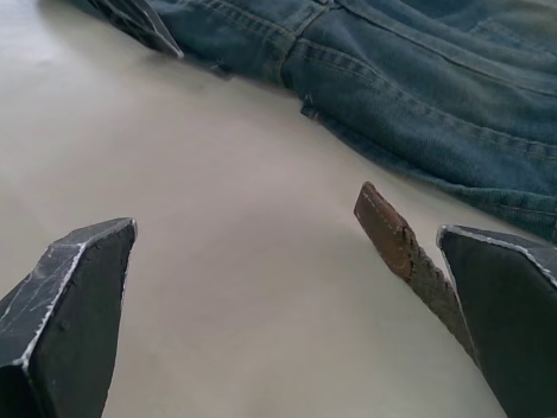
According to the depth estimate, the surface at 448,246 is 10.3cm from the camera.
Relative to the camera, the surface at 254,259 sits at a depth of 21.5cm.
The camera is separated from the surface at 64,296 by 6.6cm.
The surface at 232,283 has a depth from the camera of 20.8cm.
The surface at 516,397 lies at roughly 8.1cm from the camera.
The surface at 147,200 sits 23.5cm from the camera.
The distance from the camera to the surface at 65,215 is 22.9cm.
